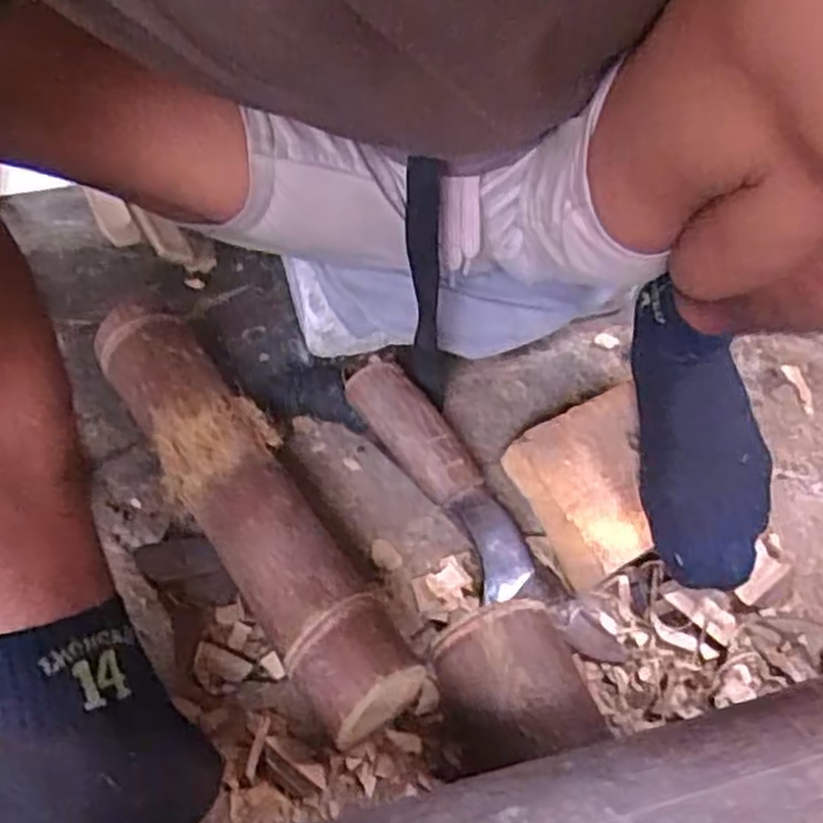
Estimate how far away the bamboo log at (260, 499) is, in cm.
55.4
